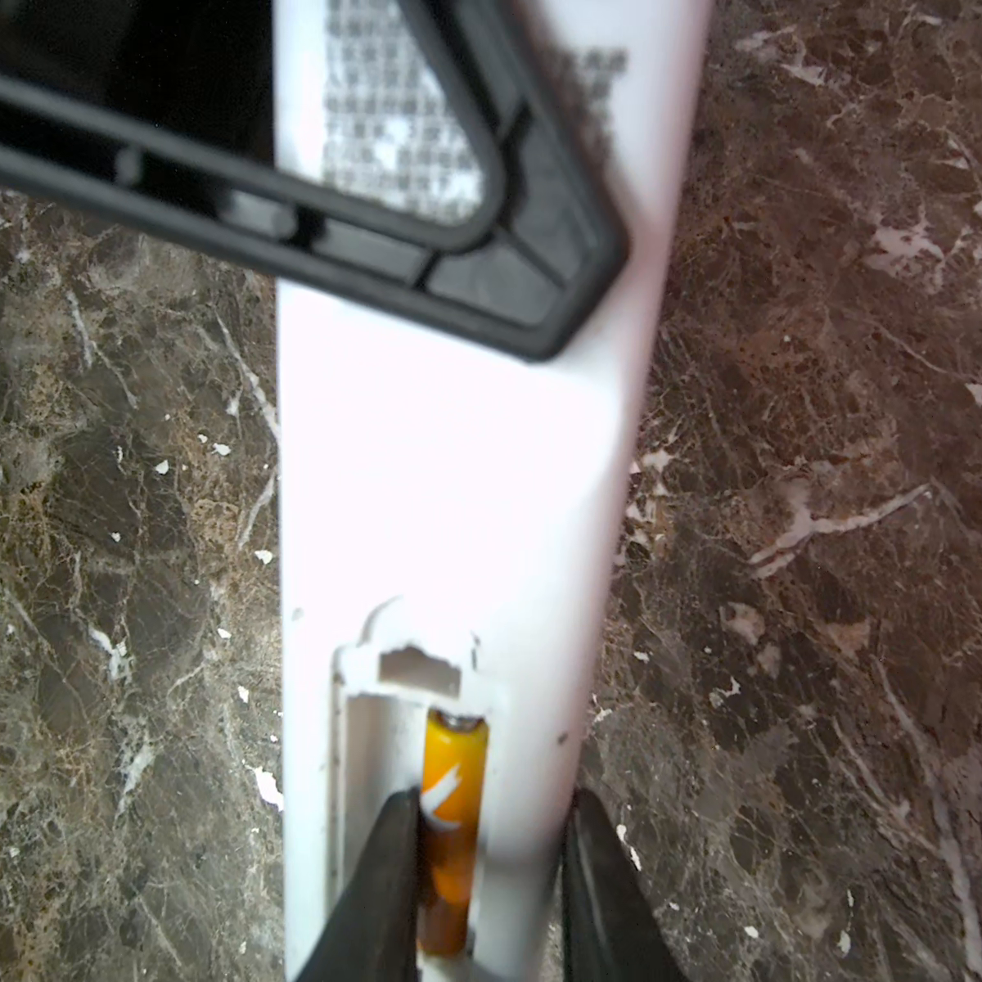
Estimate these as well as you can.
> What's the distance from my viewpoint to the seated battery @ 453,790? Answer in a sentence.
It's roughly 8.0cm from the lens.
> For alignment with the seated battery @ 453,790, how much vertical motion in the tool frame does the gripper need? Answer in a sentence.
Go 1.8cm up.
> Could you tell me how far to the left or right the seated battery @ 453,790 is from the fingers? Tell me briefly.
Best guess: 0.4cm to the left.
